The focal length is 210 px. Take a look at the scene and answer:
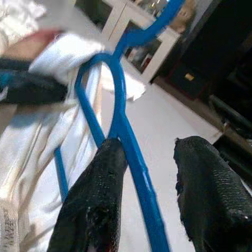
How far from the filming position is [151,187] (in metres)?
0.09

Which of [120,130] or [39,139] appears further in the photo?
[39,139]

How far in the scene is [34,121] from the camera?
0.17 metres

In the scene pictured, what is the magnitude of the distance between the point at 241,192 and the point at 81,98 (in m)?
0.12

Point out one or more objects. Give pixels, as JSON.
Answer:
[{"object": "hanger", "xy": [125, 126]}]

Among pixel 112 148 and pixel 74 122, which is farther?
pixel 74 122

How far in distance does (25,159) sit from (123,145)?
9.8 centimetres

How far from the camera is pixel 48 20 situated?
2.581 ft

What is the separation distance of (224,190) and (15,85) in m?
0.14

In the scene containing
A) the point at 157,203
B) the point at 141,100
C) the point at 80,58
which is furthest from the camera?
the point at 141,100

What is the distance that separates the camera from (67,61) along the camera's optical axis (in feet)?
0.49

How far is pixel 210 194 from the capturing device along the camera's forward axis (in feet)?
0.20

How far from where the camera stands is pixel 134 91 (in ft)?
2.23

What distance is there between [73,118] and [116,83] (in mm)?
53

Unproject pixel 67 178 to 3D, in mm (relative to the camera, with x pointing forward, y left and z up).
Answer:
(165, 44, -40)

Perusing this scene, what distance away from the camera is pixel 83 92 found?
15.7cm

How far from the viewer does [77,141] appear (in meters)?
0.16

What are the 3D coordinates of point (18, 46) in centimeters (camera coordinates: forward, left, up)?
(20.0, 10.0, 7.5)
